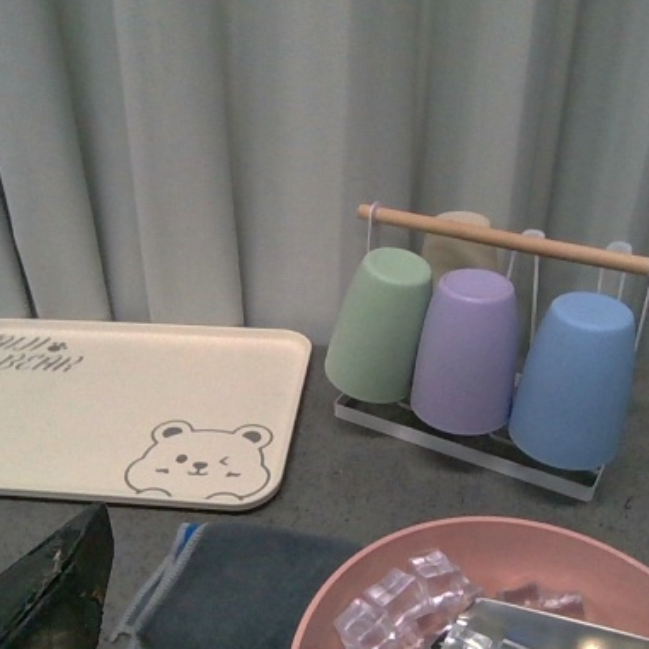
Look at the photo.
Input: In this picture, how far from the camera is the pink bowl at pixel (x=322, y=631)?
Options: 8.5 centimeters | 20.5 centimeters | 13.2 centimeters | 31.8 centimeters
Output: 31.8 centimeters
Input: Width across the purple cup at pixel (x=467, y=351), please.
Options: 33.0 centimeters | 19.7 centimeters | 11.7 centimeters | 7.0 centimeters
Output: 7.0 centimeters
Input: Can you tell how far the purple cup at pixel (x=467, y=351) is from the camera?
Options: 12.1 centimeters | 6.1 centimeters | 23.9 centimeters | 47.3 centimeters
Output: 47.3 centimeters
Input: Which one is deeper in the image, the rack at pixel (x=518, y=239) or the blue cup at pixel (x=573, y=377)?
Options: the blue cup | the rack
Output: the rack
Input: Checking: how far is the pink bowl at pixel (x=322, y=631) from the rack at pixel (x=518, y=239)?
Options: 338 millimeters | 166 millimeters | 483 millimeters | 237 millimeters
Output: 338 millimeters
